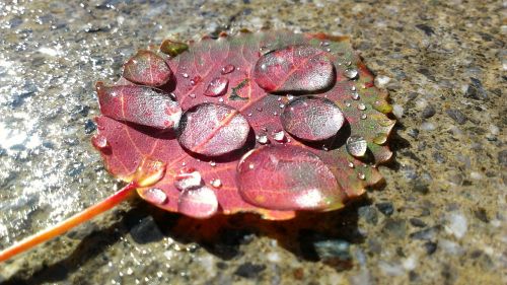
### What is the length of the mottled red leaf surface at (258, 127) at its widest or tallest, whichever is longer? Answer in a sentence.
I'd say 1.8 inches.

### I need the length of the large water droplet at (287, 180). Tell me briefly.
0.6 inches or so.

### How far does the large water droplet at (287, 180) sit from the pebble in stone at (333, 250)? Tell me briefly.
~0.5 inches

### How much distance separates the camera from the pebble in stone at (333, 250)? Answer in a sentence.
The depth is 4.9 inches.

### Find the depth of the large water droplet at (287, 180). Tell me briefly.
4.7 inches, roughly.

